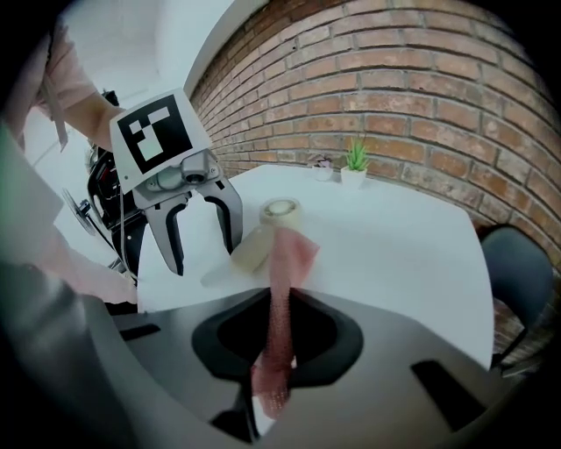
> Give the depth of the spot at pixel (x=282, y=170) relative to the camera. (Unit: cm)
50.9 cm
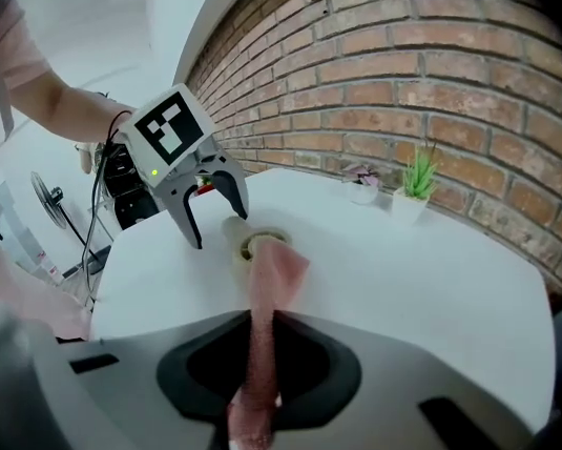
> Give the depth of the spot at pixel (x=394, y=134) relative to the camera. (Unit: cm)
26.6 cm
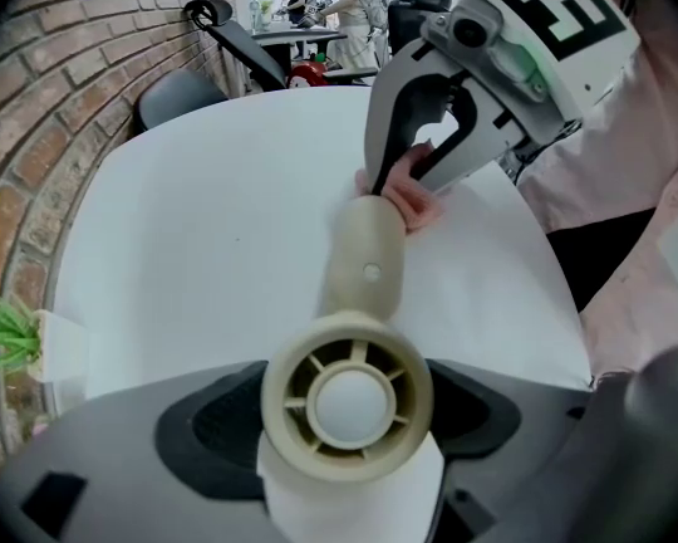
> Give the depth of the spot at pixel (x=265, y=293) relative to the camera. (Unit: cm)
11.6 cm
